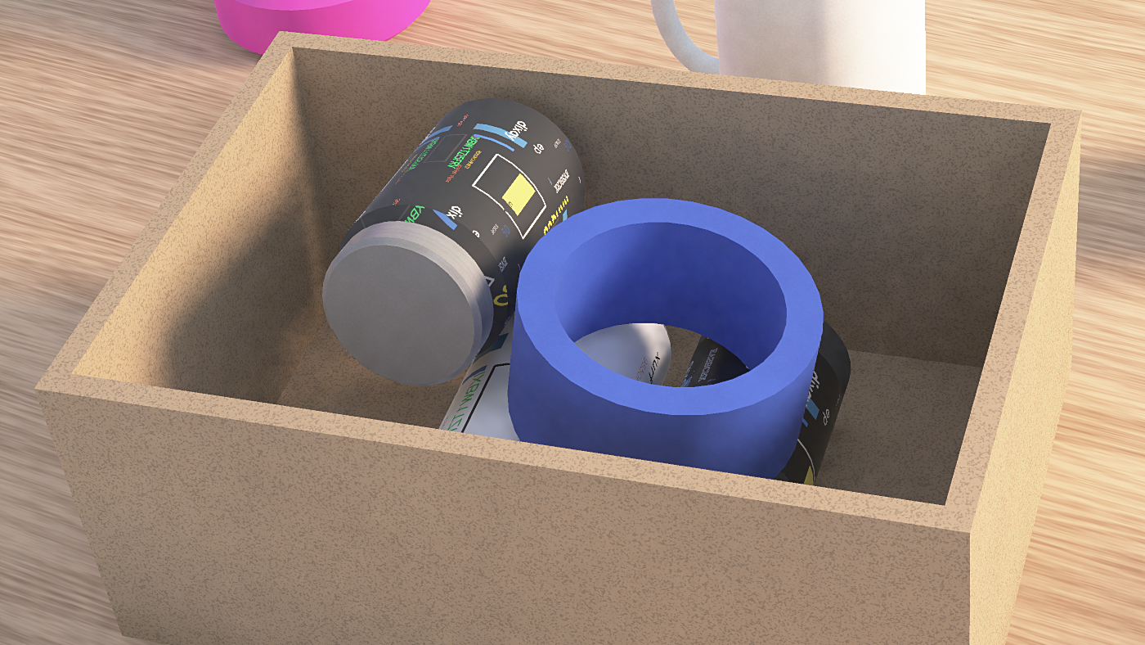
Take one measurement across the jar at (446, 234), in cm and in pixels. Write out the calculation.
True size ~ 5.9 cm
Opposite edges: (386, 184), (516, 292)
Apparent size = sqrt((516 - 386)**2 + (292 - 184)**2) = 169 px
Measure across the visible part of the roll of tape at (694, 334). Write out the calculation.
True size ~ 9.8 cm
Opposite edges: (515, 307), (817, 353)
Apparent size = sqrt((817 - 515)**2 + (353 - 307)**2) = 305 px
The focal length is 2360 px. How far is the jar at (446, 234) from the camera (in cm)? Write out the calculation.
Depth = focal length * true size / apparent size = 2360 * 5.9 / 169 = 82.4 cm
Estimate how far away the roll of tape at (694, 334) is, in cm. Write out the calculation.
Depth = focal length * true size / apparent size = 2360 * 9.8 / 305 = 75.8 cm
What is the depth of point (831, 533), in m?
0.682
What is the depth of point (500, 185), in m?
0.808
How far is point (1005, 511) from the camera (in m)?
0.740
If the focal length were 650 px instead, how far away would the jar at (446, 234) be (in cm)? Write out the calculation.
Depth = focal length * true size / apparent size = 650 * 5.9 / 169 = 22.7 cm
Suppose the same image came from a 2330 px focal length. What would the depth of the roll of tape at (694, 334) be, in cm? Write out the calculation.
Depth = focal length * true size / apparent size = 2330 * 9.8 / 305 = 74.9 cm
